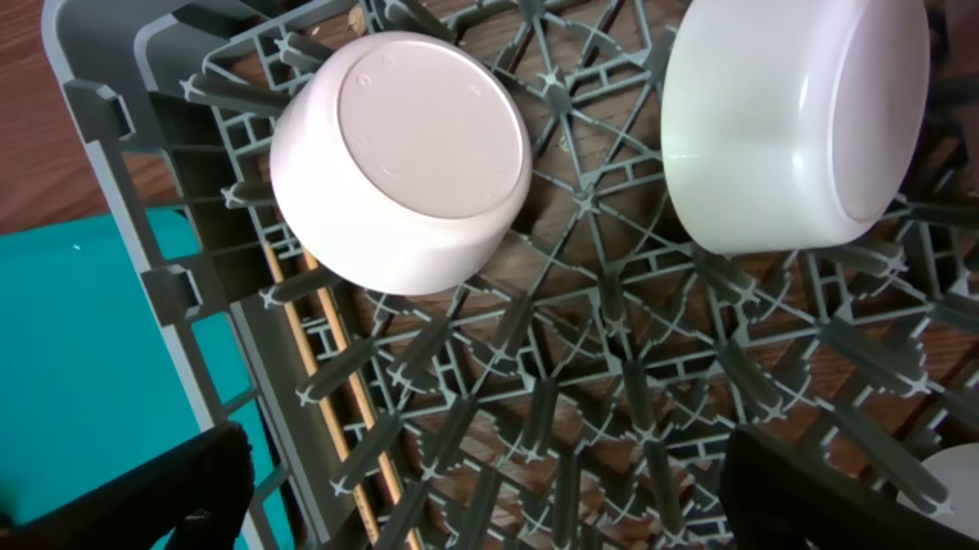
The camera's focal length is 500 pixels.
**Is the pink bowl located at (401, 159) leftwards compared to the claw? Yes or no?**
yes

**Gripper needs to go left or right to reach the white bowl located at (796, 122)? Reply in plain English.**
The lateral correction needed for the white bowl located at (796, 122) is to the right.

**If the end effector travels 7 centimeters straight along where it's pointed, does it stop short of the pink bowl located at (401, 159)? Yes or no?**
yes

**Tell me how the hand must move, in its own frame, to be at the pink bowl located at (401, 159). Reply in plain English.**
The fingertips will meet the pink bowl located at (401, 159) after a gripper-frame move of 3 centimeters left, 3 centimeters up and 12 centimeters forward.

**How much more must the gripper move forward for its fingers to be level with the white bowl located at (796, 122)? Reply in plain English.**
The remaining forward travel before the fingers are even with the white bowl located at (796, 122) is 9 centimeters.

